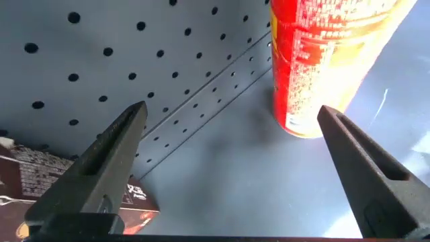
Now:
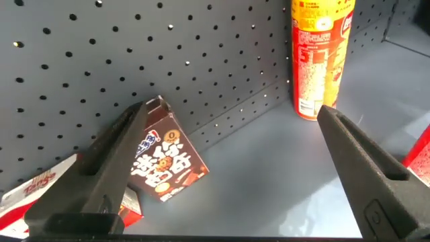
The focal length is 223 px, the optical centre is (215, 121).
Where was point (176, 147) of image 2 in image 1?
hidden
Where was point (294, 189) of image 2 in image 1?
[295, 231]
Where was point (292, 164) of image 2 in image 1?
[287, 184]
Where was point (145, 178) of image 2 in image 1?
out of view
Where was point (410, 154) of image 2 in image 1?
out of view
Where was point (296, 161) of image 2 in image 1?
[293, 179]
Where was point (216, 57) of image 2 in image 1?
[118, 18]
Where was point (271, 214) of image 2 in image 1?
out of view
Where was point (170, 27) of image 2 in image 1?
out of view
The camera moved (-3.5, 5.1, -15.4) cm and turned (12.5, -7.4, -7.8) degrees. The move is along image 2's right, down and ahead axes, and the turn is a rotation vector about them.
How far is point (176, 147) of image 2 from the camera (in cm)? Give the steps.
In image 1: hidden, so can't triangulate
Depth by eye ≈ 30.2 cm
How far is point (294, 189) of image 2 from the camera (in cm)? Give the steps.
In image 1: (295, 231)
Lens distortion: small
Corrected for the turn = (295, 231) rotated by (-12.5, 7.4, 7.8) degrees = (322, 325)
Disparity in y = 325 - 189 = 136 px
Pixels from centre = 325 - 121 = 204 px
Depth = (focal length * move down - pixels from centre * move ahead) / disparity = (223 * 5.1 - 204 * (-15.4)) / 136 = (1137.3 - (-3141.6)) / 136 = 4278.9 / 136 = 31.5 cm
